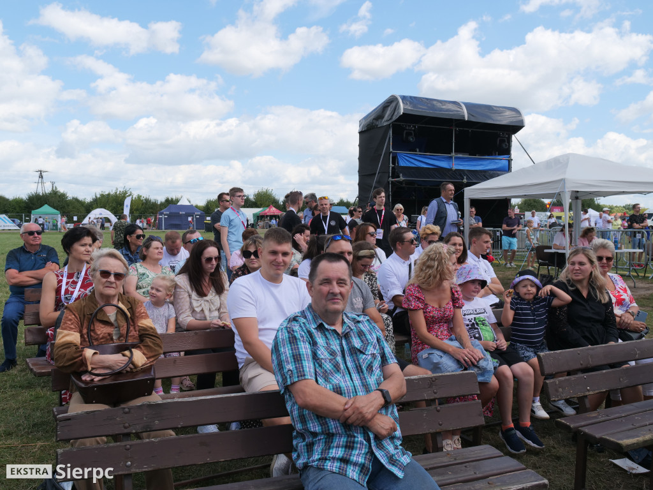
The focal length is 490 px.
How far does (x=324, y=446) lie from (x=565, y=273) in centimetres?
334

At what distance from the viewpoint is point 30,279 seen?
216 inches

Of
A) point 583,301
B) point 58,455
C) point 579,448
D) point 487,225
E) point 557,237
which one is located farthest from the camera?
point 487,225

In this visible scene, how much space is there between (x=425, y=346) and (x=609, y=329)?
1822mm

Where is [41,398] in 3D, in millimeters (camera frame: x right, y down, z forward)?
(-2750, 1478, 4734)

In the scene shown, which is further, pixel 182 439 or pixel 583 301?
pixel 583 301

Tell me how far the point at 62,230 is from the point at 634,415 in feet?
197

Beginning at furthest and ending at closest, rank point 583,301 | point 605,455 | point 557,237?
point 557,237
point 583,301
point 605,455

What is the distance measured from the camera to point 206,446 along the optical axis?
7.65 feet

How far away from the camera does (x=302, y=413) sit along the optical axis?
2268 millimetres

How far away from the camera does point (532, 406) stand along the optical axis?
440 cm

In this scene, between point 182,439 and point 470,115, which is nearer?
point 182,439

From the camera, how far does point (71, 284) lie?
4418 mm

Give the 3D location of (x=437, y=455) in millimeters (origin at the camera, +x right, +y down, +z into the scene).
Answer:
(615, 1168, 2730)

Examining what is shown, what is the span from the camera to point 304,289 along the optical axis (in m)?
3.63

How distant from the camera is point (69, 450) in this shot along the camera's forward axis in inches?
84.5

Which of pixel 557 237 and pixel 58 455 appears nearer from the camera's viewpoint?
pixel 58 455

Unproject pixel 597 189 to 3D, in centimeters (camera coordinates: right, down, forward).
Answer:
(556, -113, 1006)

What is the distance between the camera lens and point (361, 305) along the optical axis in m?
4.14

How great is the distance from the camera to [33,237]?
5539 millimetres

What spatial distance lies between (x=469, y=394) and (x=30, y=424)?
3611mm

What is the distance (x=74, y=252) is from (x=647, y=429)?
183 inches

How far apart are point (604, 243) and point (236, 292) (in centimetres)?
389
